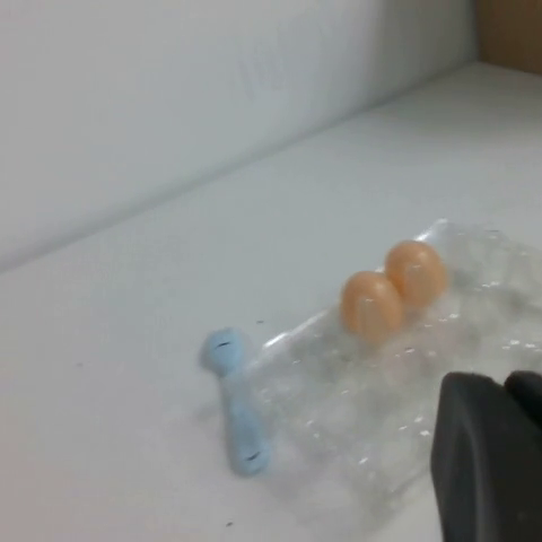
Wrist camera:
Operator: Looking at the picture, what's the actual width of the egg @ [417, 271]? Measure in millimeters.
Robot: 39 mm
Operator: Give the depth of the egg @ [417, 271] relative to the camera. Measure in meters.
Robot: 0.51 m
